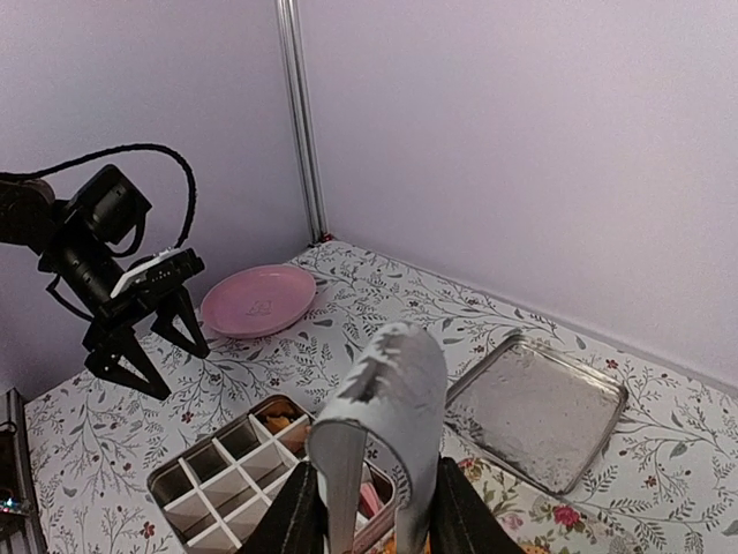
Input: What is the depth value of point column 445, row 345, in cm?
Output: 52.6 cm
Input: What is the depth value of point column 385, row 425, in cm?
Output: 6.5 cm
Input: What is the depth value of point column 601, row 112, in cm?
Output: 39.3 cm
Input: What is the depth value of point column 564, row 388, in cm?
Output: 42.5 cm
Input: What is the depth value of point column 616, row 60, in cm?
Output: 35.0 cm
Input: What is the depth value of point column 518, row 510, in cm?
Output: 30.4 cm
